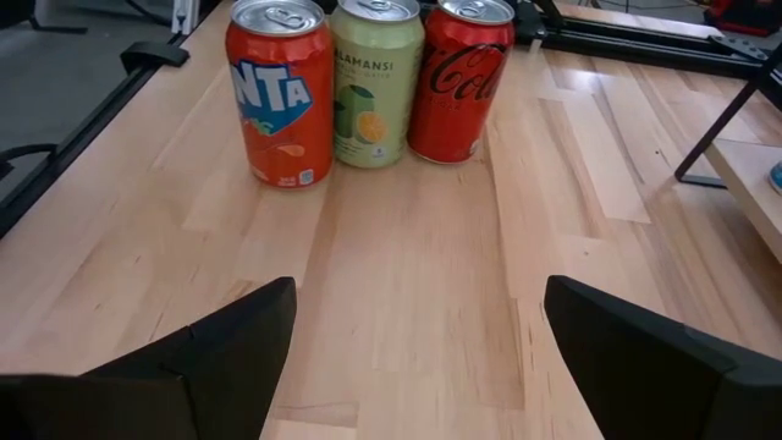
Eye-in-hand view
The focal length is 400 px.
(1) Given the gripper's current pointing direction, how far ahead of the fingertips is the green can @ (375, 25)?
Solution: 18.0 cm.
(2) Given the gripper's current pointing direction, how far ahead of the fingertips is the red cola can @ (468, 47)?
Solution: 19.6 cm.
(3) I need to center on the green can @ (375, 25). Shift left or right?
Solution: Left.
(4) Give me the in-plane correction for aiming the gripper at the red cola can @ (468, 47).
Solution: Right by 4.3 cm / up by 7.3 cm.
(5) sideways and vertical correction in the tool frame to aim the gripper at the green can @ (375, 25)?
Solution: Left by 1.9 cm / up by 8.5 cm.
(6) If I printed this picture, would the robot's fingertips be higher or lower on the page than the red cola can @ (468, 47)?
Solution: Lower.
